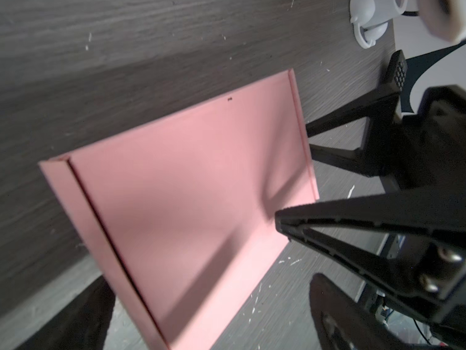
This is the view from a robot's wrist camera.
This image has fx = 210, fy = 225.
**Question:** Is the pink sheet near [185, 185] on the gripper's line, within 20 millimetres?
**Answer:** nope

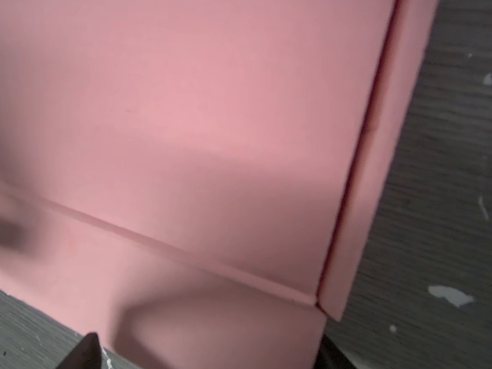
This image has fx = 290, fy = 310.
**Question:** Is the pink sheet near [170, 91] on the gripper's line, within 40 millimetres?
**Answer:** nope

